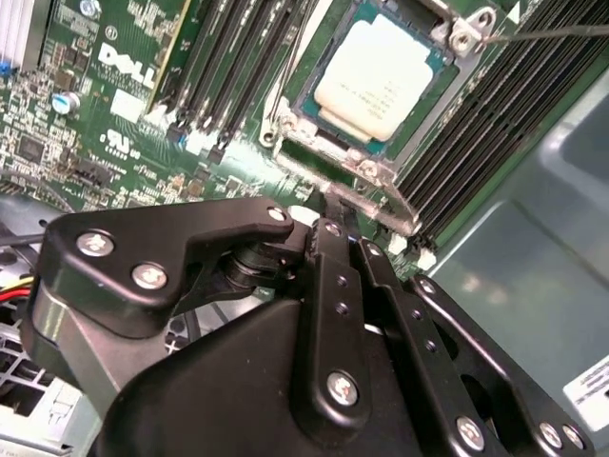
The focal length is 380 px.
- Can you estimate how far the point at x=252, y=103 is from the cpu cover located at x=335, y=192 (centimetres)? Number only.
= 6.2
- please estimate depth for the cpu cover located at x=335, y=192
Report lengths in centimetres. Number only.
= 15.9
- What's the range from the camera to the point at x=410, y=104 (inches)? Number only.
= 6.8
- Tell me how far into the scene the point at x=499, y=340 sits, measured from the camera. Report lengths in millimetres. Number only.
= 162
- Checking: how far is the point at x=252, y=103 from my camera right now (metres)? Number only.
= 0.179
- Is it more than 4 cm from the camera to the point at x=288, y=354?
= Yes
